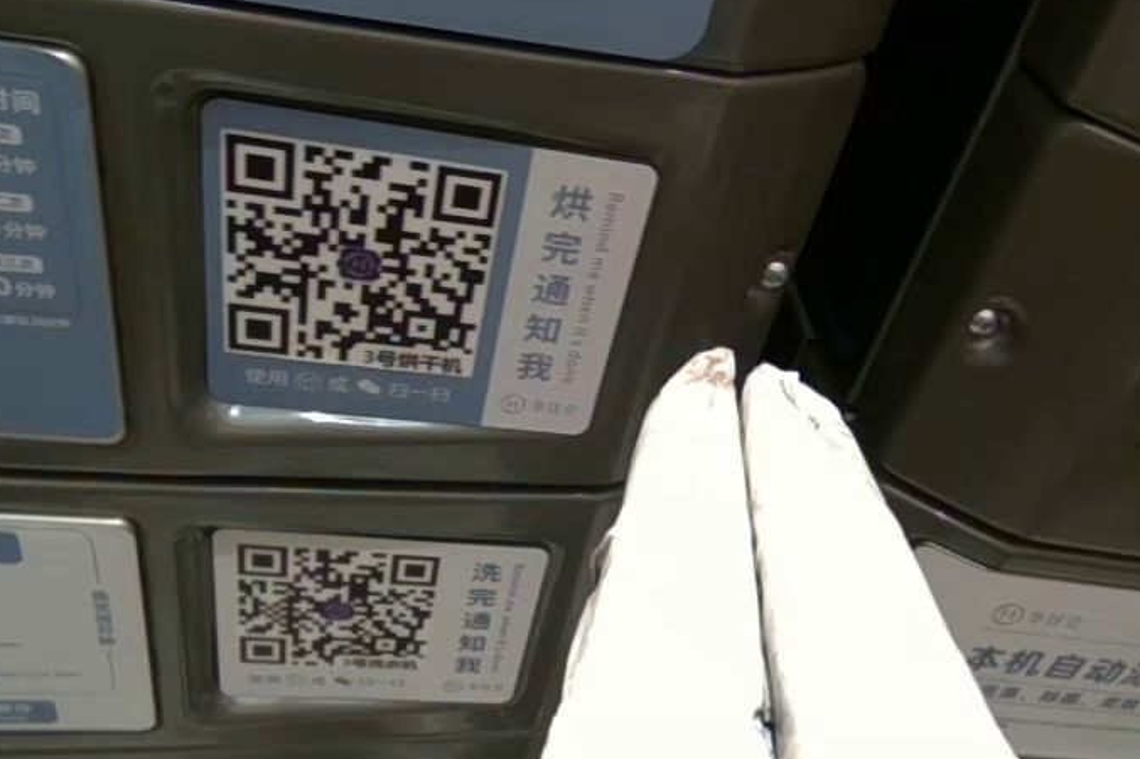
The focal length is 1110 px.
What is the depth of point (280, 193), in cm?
24.6
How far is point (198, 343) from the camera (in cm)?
27.1
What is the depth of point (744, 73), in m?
0.244
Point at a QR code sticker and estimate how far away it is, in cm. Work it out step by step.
Position in the image: (361, 230)
Opposite edges: (223, 240), (489, 273)
Size in pixels = √((489 - 223)² + (273 - 240)²) = 268 px
Actual size ≈ 6.1 cm
Depth = focal length · actual size / size in pixels = 1110 · 6.1 / 268 = 25.3 cm
